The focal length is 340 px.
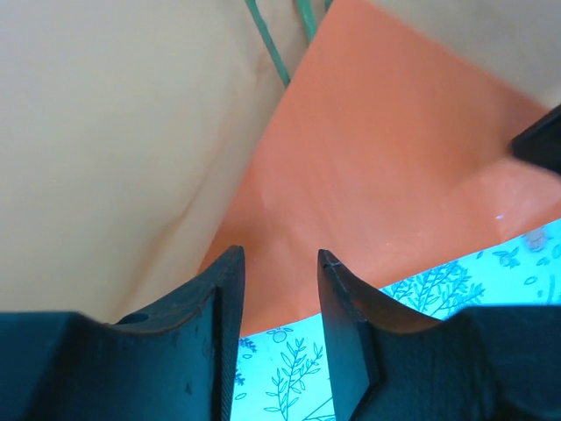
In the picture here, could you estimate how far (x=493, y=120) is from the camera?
0.245 metres

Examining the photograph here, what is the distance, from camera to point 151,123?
0.211 meters

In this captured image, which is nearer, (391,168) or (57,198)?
(57,198)

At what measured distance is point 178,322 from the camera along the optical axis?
74 mm

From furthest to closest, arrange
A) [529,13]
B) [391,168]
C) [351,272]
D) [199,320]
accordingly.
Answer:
[529,13] > [391,168] > [351,272] > [199,320]

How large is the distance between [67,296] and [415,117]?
9.75 inches

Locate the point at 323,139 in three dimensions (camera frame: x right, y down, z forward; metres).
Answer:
(0.031, -0.047, 0.225)

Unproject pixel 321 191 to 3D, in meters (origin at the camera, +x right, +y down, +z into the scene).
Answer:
(0.028, -0.012, 0.221)

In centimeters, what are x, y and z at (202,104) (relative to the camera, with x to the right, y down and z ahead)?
(-4.7, -6.7, 21.6)

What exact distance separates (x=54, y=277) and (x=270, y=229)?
0.415 ft

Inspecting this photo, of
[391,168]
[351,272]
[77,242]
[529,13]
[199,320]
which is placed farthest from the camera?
[529,13]

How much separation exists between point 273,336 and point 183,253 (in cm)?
7.4

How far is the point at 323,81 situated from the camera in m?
0.229

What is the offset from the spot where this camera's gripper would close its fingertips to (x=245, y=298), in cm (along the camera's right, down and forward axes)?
(-2.0, 3.4, 5.6)

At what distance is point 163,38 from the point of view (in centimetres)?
21.7

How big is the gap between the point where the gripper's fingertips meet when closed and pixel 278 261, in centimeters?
6.3

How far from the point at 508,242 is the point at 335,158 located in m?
0.137

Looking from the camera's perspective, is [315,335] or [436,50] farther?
[436,50]

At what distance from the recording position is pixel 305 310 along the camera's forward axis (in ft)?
0.693

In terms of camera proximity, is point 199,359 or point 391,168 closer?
point 199,359

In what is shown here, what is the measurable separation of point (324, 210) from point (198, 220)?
0.079 meters

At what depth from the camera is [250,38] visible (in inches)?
8.89

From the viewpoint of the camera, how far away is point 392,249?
8.84 inches

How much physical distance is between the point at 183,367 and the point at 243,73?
190mm

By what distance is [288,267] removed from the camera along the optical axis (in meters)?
0.212

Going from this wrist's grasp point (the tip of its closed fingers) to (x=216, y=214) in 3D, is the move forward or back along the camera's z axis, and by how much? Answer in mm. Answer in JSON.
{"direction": "forward", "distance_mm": 61}

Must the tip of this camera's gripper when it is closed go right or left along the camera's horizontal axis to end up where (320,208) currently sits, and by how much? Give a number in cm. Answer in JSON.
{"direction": "right", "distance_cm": 2.6}
